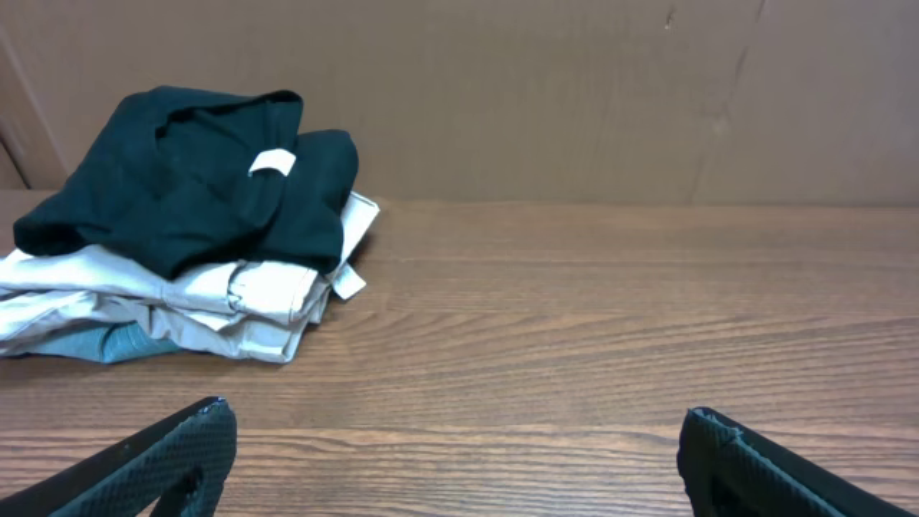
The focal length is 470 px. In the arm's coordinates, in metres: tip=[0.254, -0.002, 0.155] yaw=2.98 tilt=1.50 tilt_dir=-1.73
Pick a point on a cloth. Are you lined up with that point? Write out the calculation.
Cloth: at (161, 200)
Where the gripper would land if lowered straight down: below the picture
Offset right in the picture ≈ -0.190 m
Offset up in the picture ≈ 0.211 m
Picture right, in the arm's axes = (cos(yaw), sin(yaw)) = (cos(2.98), sin(2.98)) = (-0.987, 0.161)
Picture up, in the arm's axes = (-sin(yaw), cos(yaw)) = (-0.161, -0.987)
Move = offset right × picture right + offset up × picture up = -0.190 × (-0.987, 0.161) + 0.211 × (-0.161, -0.987) = (0.154, -0.239) m
New position = tip + move = (0.254, -0.002) + (0.154, -0.239) = (0.408, -0.241) m
Distance to move = √(0.154² + (-0.239)²) = 0.284 m
Lined up (within 0.02 m)? 0.284 ≥ 0.02, so no
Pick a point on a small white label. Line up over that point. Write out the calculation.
Small white label: at (276, 158)
Where the gripper would land if lowered straight down: below the picture
Offset right in the picture ≈ -0.152 m
Offset up in the picture ≈ 0.311 m
Picture right, in the arm's axes = (cos(yaw), sin(yaw)) = (cos(2.98), sin(2.98)) = (-0.987, 0.161)
Picture up, in the arm's axes = (-sin(yaw), cos(yaw)) = (-0.161, -0.987)
Move = offset right × picture right + offset up × picture up = -0.152 × (-0.987, 0.161) + 0.311 × (-0.161, -0.987) = (0.100, -0.331) m
New position = tip + move = (0.254, -0.002) + (0.100, -0.331) = (0.354, -0.333) m
Distance to move = √(0.100² + (-0.331)²) = 0.346 m
Lined up before the move (within 0.02 m)? 0.346 ≥ 0.02, so no
